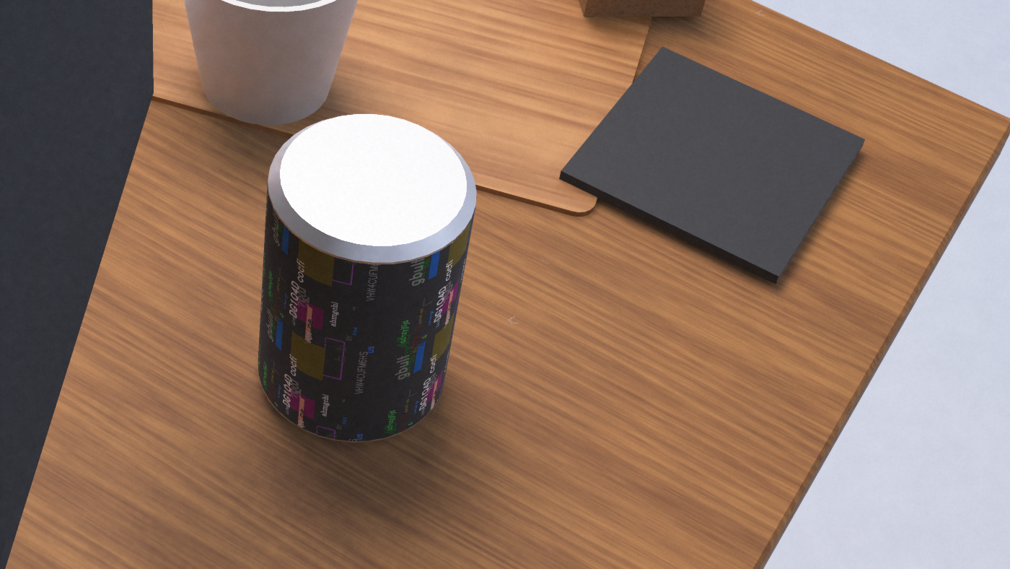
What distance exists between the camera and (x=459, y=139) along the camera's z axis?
0.792 m

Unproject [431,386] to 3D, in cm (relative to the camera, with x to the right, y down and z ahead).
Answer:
(-2.8, 3.9, 66.8)

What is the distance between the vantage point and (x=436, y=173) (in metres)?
0.621

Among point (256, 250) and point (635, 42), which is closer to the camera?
point (256, 250)

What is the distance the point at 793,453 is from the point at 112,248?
0.955 ft

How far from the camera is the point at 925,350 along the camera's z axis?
2.002 meters

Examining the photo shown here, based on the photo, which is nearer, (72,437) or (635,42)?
(72,437)

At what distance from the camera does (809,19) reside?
2389mm

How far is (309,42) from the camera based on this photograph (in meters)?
0.741

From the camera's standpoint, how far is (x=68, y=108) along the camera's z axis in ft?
1.582

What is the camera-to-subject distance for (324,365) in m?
0.637

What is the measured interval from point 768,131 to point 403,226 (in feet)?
0.895

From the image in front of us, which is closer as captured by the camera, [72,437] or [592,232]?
[72,437]

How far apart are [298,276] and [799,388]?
23.0 cm

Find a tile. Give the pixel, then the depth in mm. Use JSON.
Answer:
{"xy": [715, 163], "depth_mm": 797}

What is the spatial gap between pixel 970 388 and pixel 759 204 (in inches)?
49.91

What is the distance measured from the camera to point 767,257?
761 mm

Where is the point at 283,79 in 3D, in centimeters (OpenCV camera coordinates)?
(-9.6, -8.9, 75.6)
